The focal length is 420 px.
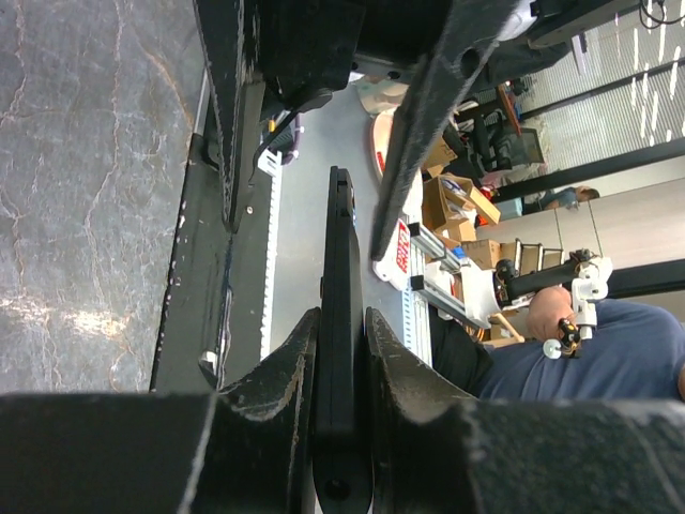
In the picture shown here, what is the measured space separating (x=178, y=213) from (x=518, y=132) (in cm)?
364.7

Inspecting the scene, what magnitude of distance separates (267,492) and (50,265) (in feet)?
0.972

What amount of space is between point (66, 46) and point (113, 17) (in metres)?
0.064

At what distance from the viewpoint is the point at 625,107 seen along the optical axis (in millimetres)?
3554

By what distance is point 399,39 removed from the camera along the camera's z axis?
164 mm

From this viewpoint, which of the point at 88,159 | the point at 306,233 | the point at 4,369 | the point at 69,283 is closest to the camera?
the point at 4,369

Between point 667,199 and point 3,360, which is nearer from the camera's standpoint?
point 3,360

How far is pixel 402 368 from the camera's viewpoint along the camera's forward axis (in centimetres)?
8.8

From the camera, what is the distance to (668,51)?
337.5cm

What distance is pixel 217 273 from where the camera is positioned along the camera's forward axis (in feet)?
1.337

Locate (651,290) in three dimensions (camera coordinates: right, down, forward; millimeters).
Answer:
(2238, 243, 3075)

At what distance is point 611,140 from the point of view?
3640mm

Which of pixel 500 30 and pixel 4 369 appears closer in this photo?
pixel 500 30

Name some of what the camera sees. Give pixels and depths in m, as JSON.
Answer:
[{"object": "remote control", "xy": [343, 246], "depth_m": 0.150}]

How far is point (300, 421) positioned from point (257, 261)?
0.386 metres

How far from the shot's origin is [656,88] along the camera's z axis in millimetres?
3446

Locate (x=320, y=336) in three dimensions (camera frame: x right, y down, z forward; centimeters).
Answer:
(-0.8, 2.1, 11.3)

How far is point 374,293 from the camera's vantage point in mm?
669
